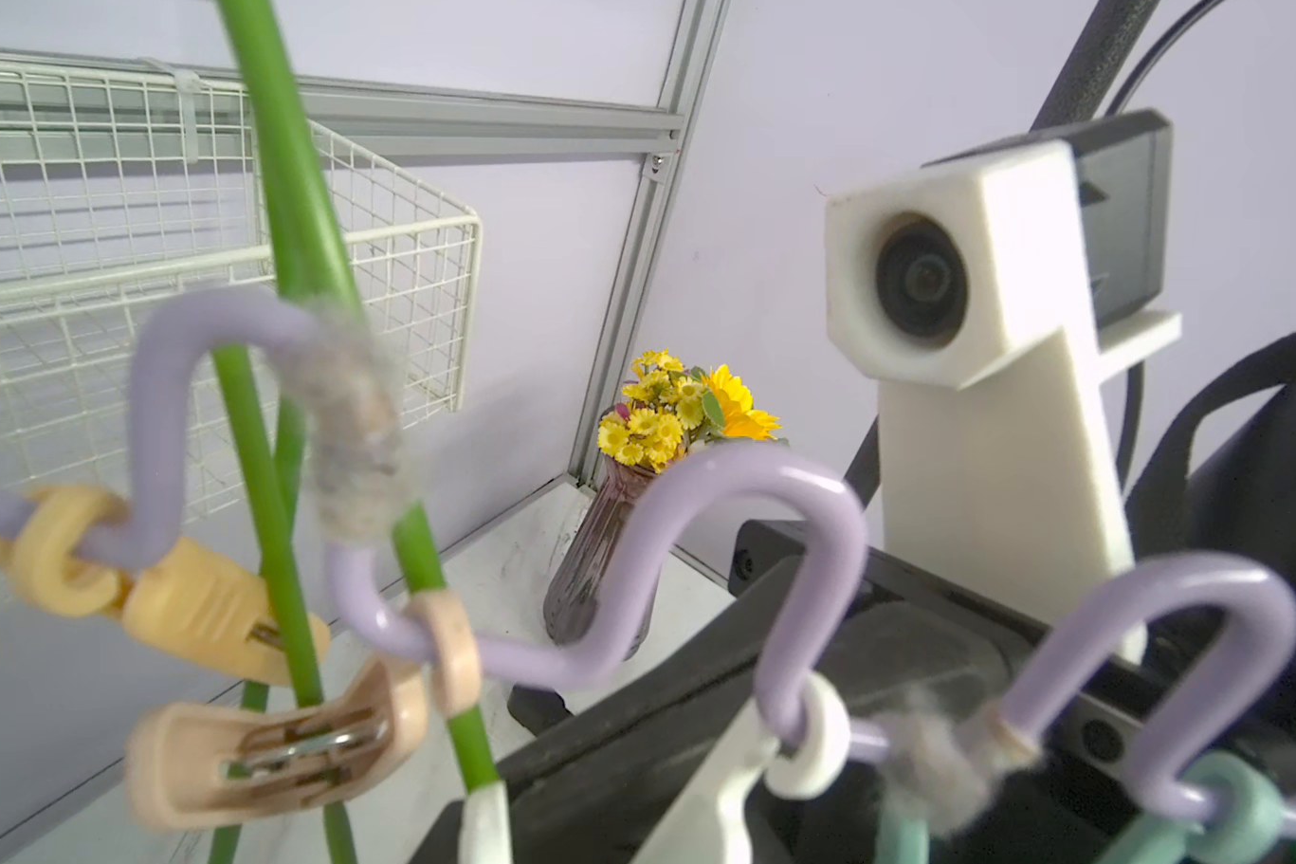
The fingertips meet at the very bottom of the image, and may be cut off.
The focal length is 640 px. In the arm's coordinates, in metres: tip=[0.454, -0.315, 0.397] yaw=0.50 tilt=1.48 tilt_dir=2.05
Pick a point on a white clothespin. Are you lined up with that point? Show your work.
White clothespin: at (698, 850)
Going straight down, the gripper lands at: (608, 837)
Error right in the image ≈ 0.007 m
Error up in the image ≈ -0.011 m
Image right, in the arm's axes = (cos(yaw), sin(yaw)) = (cos(0.50), sin(0.50)) = (0.878, 0.479)
Image up, in the arm's axes = (-sin(yaw), cos(yaw)) = (-0.479, 0.878)
Move = error right * image right + error up * image up = 0.007 * (0.878, 0.479) + (-0.011) * (-0.479, 0.878) = (0.011, -0.006) m
New position = tip + move = (0.454, -0.315) + (0.011, -0.006) = (0.465, -0.321) m
Length of the move = sqrt(0.011^2 + (-0.006)^2) = 0.013 m
Lined up (within 0.02 m)? 0.013 < 0.02, so yes
